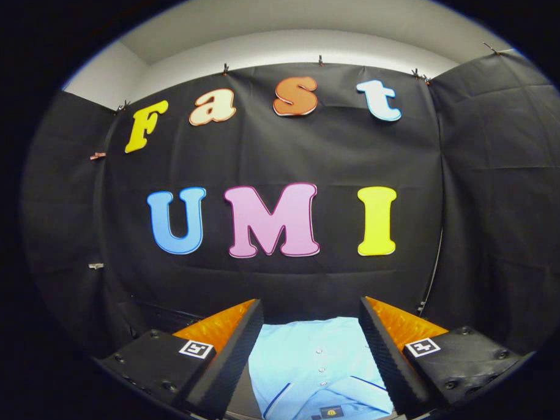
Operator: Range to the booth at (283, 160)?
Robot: 746 millimetres
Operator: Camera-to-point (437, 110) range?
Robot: 683 millimetres
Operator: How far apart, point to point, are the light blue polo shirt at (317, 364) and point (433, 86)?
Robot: 1439 millimetres
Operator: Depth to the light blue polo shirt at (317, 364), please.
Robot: 224 millimetres
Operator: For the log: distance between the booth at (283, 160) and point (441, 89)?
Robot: 1005 millimetres
